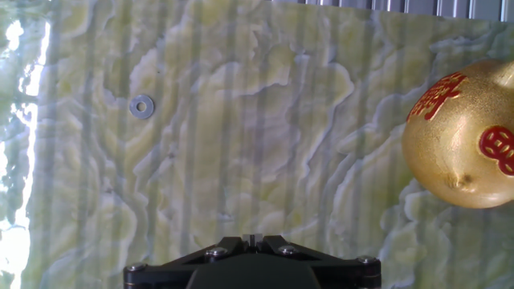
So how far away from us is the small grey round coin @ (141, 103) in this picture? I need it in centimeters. 41.9 cm
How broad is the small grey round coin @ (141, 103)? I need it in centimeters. 2.8 cm
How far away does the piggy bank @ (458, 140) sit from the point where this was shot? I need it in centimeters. 32.3 cm
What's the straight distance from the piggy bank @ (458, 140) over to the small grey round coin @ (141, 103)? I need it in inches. 12.9 in
